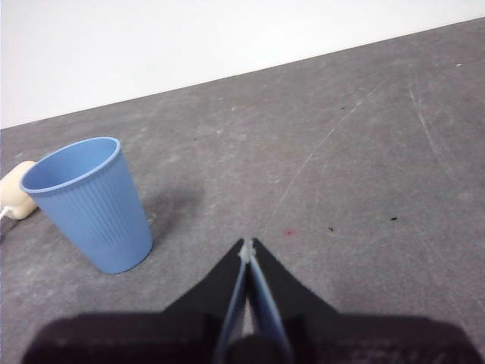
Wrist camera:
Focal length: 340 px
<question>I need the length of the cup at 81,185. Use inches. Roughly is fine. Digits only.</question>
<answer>5</answer>
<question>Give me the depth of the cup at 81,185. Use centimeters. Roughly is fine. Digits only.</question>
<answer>25</answer>
